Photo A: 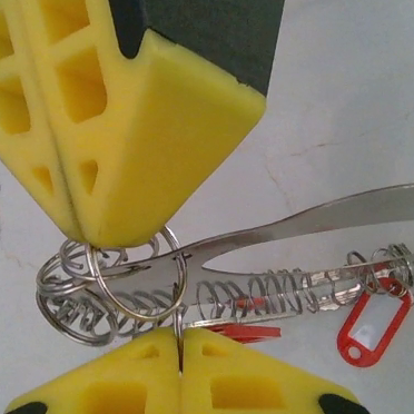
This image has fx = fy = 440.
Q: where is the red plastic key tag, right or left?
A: Right.
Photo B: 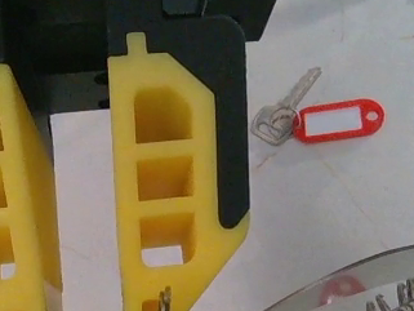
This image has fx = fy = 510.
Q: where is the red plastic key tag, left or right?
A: Right.
